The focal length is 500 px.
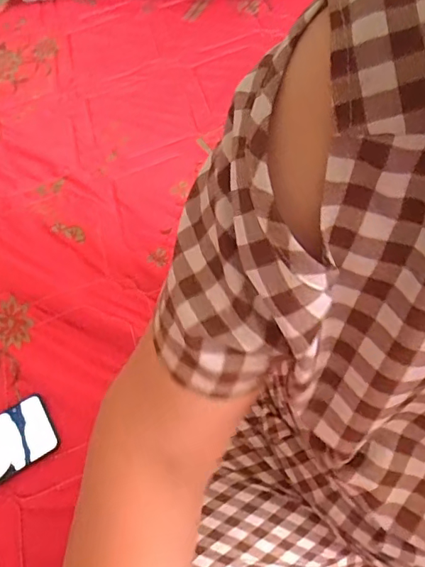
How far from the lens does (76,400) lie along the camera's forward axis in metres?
0.653

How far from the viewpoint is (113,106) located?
0.879m

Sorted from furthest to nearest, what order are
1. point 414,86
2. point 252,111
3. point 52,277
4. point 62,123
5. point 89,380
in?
point 62,123 > point 52,277 > point 89,380 > point 252,111 > point 414,86

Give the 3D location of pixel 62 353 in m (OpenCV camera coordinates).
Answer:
(-0.201, 0.093, 0.673)

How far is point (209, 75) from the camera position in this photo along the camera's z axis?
908mm

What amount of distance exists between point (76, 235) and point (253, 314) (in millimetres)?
579

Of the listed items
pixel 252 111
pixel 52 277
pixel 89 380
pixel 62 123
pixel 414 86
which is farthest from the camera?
pixel 62 123

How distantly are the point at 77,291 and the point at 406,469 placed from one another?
1.710 feet

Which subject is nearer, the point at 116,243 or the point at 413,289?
the point at 413,289

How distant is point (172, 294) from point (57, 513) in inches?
18.12

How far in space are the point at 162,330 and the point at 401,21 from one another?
0.185 metres

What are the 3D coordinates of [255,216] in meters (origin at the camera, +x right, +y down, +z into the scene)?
(0.017, -0.027, 0.204)

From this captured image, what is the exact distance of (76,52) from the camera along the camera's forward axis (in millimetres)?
927

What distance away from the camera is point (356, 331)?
246mm

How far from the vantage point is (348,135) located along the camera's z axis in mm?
192

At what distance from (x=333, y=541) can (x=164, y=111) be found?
67.2 cm

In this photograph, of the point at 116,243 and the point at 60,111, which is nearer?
the point at 116,243

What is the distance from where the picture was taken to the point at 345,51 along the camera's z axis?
0.606 ft

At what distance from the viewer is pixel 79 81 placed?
0.895 meters

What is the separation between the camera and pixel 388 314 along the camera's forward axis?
230mm

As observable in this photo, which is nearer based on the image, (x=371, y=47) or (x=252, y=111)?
(x=371, y=47)

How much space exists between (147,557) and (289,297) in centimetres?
19.7

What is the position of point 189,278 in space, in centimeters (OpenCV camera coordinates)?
(-1.2, -0.3, 25.7)
